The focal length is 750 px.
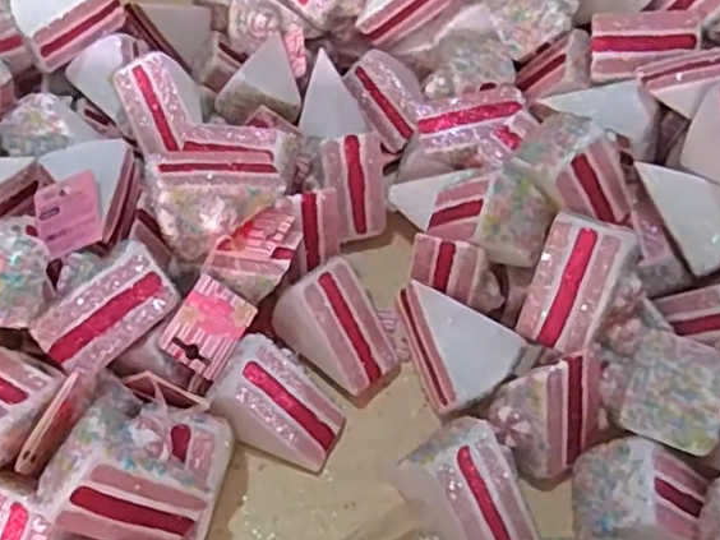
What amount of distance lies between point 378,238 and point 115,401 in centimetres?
27.9

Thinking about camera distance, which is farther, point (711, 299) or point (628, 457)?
point (711, 299)

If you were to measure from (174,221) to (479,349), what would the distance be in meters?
0.226

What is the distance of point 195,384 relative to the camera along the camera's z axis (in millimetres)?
505

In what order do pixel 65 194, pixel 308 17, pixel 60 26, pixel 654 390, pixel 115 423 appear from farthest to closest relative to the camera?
pixel 308 17 → pixel 60 26 → pixel 65 194 → pixel 654 390 → pixel 115 423

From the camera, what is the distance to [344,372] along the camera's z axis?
53.6cm

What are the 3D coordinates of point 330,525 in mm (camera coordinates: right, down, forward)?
(-20, 166, 490)

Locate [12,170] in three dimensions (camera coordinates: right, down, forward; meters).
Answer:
(-0.254, -0.073, 0.531)

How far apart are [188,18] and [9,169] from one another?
339 millimetres

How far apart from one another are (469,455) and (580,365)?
0.090m

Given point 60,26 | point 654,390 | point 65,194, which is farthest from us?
point 60,26

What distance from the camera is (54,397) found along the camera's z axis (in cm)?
42.7

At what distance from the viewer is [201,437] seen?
462mm

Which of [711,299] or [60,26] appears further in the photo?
[60,26]

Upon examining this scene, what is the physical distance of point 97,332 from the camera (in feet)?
1.550

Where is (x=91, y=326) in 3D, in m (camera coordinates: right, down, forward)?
(-0.172, 0.036, 0.470)

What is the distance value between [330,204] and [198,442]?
0.215m

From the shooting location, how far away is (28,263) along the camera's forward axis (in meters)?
0.432

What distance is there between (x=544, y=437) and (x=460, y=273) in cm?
12.6

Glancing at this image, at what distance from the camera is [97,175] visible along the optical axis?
0.534m

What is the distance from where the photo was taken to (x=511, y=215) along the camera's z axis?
1.733 ft

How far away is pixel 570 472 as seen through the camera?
0.513 metres

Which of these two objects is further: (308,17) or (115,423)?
(308,17)
